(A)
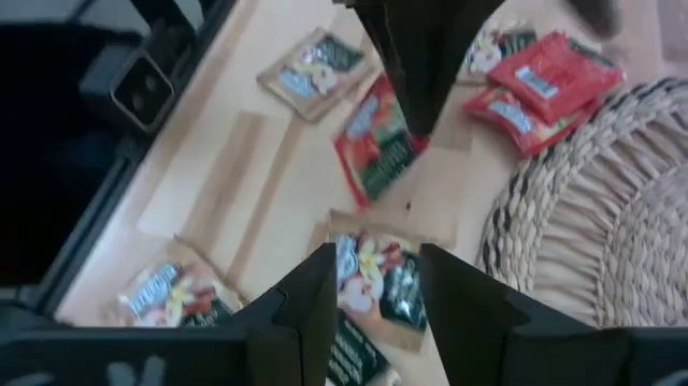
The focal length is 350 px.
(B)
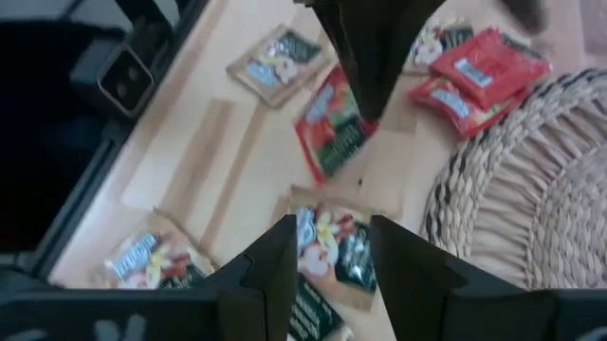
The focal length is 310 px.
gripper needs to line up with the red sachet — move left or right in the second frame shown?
right
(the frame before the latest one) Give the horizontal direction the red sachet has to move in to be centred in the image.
left
